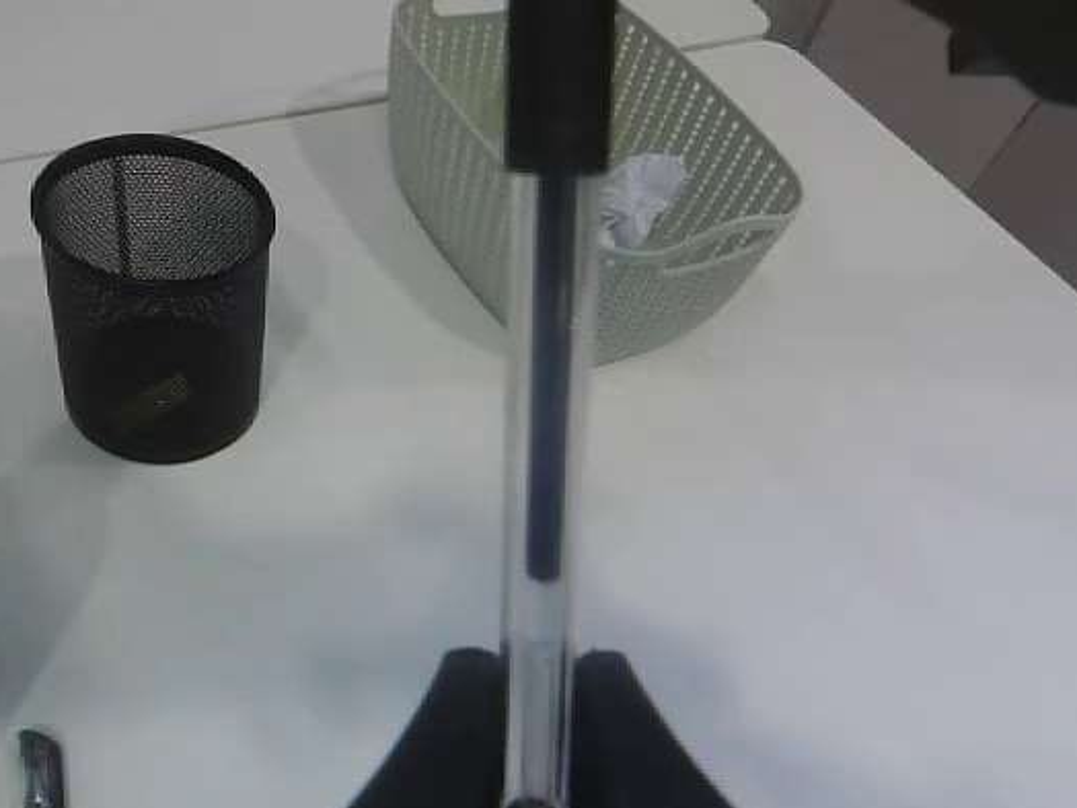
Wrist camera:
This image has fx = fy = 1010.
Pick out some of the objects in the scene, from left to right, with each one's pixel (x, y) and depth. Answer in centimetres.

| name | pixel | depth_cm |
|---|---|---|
| black mesh pen holder | [155, 249] | 41.7 |
| white crumpled tissue | [640, 190] | 49.2 |
| gray-green plastic basket | [738, 196] | 55.2 |

